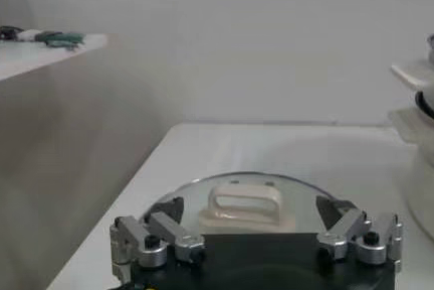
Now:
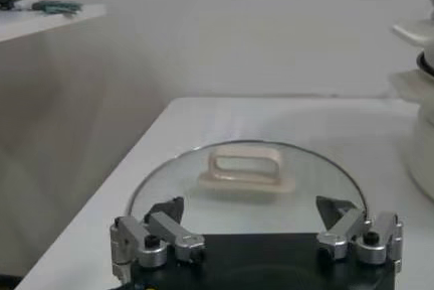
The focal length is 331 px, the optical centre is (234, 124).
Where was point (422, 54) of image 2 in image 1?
[420, 93]
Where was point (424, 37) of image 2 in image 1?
[422, 82]
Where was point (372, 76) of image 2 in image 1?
[371, 104]
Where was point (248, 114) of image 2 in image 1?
[248, 142]
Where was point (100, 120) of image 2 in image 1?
[100, 145]
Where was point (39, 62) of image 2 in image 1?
[40, 88]
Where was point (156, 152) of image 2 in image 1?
[155, 184]
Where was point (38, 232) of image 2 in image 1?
[34, 256]
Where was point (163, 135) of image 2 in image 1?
[162, 165]
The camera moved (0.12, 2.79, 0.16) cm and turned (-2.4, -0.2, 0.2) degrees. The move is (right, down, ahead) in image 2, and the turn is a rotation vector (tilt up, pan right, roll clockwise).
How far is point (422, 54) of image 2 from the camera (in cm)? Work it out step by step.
Match in image 1: (420, 93)
Lens distortion: small
Without the rotation = (420, 93) rotated by (2.4, 0.2, -0.2) degrees = (422, 78)
Disparity in y = 78 - 54 = 24 px
Pixels from centre = 78 - 124 = -46 px
Depth = (focal length * move down - pixels from centre * move ahead) / disparity = (331 * 2.79 - (-46) * 0.16) / 24 = (923.49 - (-7.36)) / 24 = 930.85 / 24 = 38.8 cm
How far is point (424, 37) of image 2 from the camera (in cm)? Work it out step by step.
Match in image 1: (422, 82)
Lens distortion: small
Without the rotation = (422, 82) rotated by (2.4, 0.2, -0.2) degrees = (425, 67)
Disparity in y = 67 - 37 = 30 px
Pixels from centre = 67 - 124 = -57 px
Depth = (focal length * move down - pixels from centre * move ahead) / disparity = (331 * 2.79 - (-57) * 0.16) / 30 = (923.49 - (-9.12)) / 30 = 932.61 / 30 = 31.1 cm
